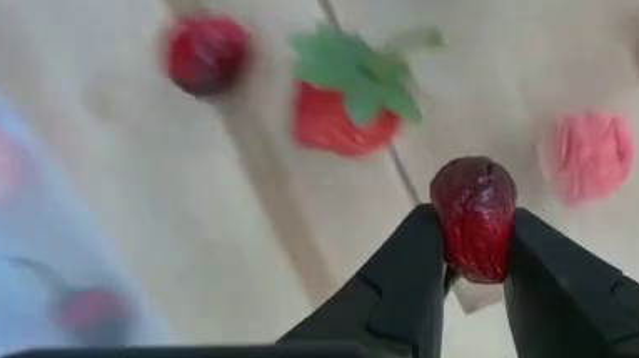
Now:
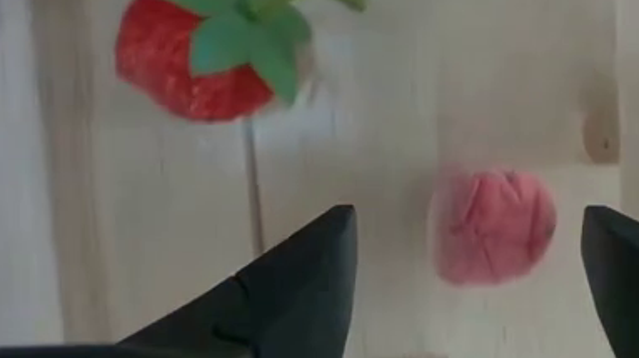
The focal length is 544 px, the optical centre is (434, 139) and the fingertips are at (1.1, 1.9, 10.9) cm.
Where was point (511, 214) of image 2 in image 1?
[599, 141]
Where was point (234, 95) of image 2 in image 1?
[381, 130]
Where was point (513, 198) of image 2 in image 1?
[595, 130]
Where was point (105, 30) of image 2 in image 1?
[275, 117]
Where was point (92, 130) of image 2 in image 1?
[292, 187]
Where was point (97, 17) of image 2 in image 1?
[266, 112]
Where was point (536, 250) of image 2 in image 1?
[626, 160]
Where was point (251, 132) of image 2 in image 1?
[393, 149]
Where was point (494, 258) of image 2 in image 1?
[598, 177]
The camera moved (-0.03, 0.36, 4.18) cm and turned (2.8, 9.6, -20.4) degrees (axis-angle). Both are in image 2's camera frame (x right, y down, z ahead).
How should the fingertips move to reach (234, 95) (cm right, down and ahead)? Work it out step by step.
Same point in image 1: (381, 130)
Lens distortion: small
With the camera's turn undone = (381, 130) rotated by (-2.8, -9.6, 20.4) degrees = (291, 121)
Shift in x = 291 − 234 = 57 px
Pixels from centre = 291 − 434 = -143 px
Depth = (focal length × move right − pixels from centre × move ahead) ÷ shift = (544 × (-0.03) − (-143) × 4.18) ÷ 57 = (-16.32 − (-597.74)) ÷ 57 = 581.42 ÷ 57 = 10.2 cm
Right of the camera = (x − centre x) × depth ÷ focal length = (234 − 434) × 10.2 ÷ 544 = -3.7 cm
Down from the camera = (y − centre y) × depth ÷ focal length = (95 − 139) × 10.2 ÷ 544 = -0.8 cm
From the fingertips = (right, down, depth) − fingertips = (-3.7, -0.8, 10.2) − (1.1, 1.9, 10.9) = (-4.8, -2.7, -0.7) cm
Between the fingers? no
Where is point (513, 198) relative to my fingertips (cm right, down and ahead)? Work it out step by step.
Same point in image 1: (595, 130)
Lens distortion: small
With the camera's turn undone = (595, 130) rotated by (-2.8, -9.6, 20.4) degrees = (491, 195)
Shift in x = 491 − 513 = -22 px
Pixels from centre = 491 − 434 = 57 px
Depth = (focal length × move right − pixels from centre × move ahead) ÷ shift = (544 × (-0.03) − 57 × 4.18) ÷ (-22) = (-16.32 − 238.26) ÷ (-22) = -254.58 ÷ (-22) = 11.6 cm
Right of the camera = (x − centre x) × depth ÷ focal length = (513 − 434) × 11.6 ÷ 544 = 1.7 cm
Down from the camera = (y − centre y) × depth ÷ focal length = (198 − 139) × 11.6 ÷ 544 = 1.3 cm
From the fingertips = (right, down, depth) − fingertips = (1.7, 1.3, 11.6) − (1.1, 1.9, 10.9) = (0.6, -0.6, 0.7) cm
Between the fingers? maybe
